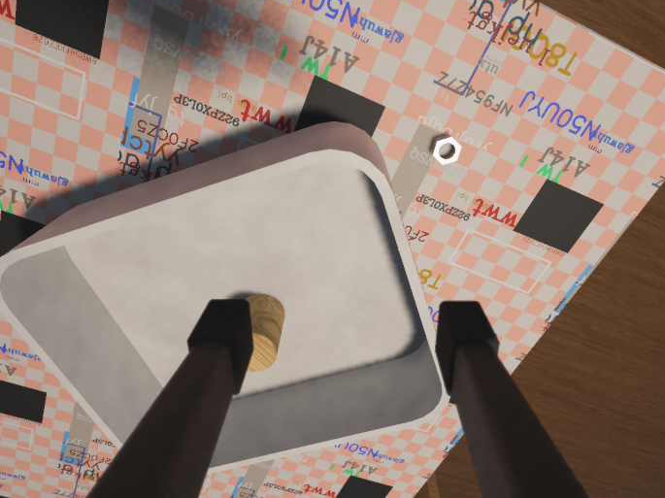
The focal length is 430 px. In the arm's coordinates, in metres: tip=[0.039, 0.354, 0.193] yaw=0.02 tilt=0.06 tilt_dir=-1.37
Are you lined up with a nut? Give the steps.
Nut: at (450, 155)
Where the gripper would land: (346, 117)
Gap right in the picture ≈ 0.081 m
Gap up in the picture ≈ -0.028 m
Picture right, in the arm's axes = (cos(yaw), sin(yaw)) = (cos(0.02), sin(0.02)) = (1.000, 0.020)
Picture up, in the arm's axes = (-sin(yaw), cos(yaw)) = (-0.020, 1.000)
Move = gap right × picture right + gap up × picture up = 0.081 × (1.000, 0.020) + (-0.028) × (-0.020, 1.000) = (0.082, -0.026) m
New position = tip + move = (0.039, 0.354) + (0.082, -0.026) = (0.121, 0.328) m
Length of the move = √(0.082² + (-0.026)²) = 0.086 m
Lined up (within 0.02 m)? 0.086 ≥ 0.02, so no
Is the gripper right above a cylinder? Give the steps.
Cylinder: at (265, 330)
Where the gripper would land: (346, 117)
Gap right in the picture ≈ -0.065 m
Gap up in the picture ≈ -0.161 m
Picture right, in the arm's axes = (cos(yaw), sin(yaw)) = (cos(0.02), sin(0.02)) = (1.000, 0.020)
Picture up, in the arm's axes = (-sin(yaw), cos(yaw)) = (-0.020, 1.000)
Move = gap right × picture right + gap up × picture up = -0.065 × (1.000, 0.020) + (-0.161) × (-0.020, 1.000) = (-0.062, -0.162) m
New position = tip + move = (0.039, 0.354) + (-0.062, -0.162) = (-0.023, 0.192) m
Length of the move = √((-0.062)² + (-0.162)²) = 0.173 m
Lined up (within 0.02 m)? 0.173 ≥ 0.02, so no
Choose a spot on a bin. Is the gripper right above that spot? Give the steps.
Bin: at (240, 248)
Where the gripper would land: (346, 117)
Gap right in the picture ≈ -0.091 m
Gap up in the picture ≈ -0.110 m
Picture right, in the arm's axes = (cos(yaw), sin(yaw)) = (cos(0.02), sin(0.02)) = (1.000, 0.020)
Picture up, in the arm's axes = (-sin(yaw), cos(yaw)) = (-0.020, 1.000)
Move = gap right × picture right + gap up × picture up = -0.091 × (1.000, 0.020) + (-0.110) × (-0.020, 1.000) = (-0.089, -0.112) m
New position = tip + move = (0.039, 0.354) + (-0.089, -0.112) = (-0.050, 0.242) m
Length of the move = √((-0.089)² + (-0.112)²) = 0.143 m
Lined up (within 0.02 m)? 0.143 ≥ 0.02, so no
